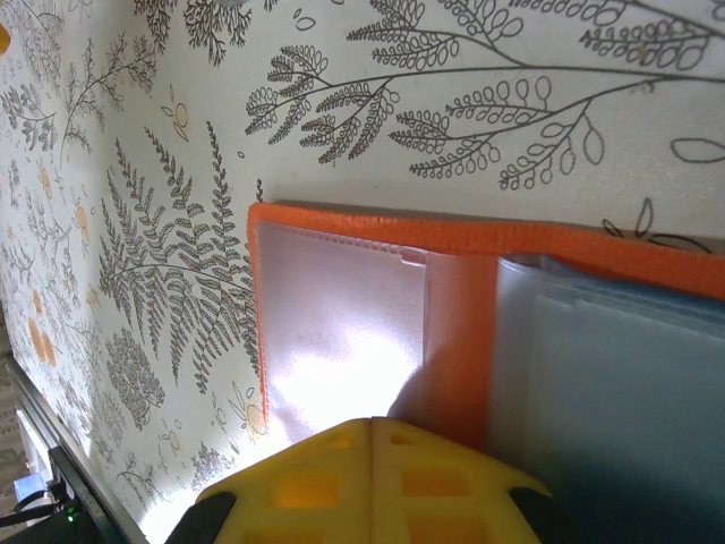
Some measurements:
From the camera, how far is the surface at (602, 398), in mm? 67
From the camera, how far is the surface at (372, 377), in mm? 100
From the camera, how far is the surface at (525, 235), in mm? 71
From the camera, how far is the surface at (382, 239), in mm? 89
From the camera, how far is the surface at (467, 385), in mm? 83
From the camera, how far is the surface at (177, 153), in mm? 145
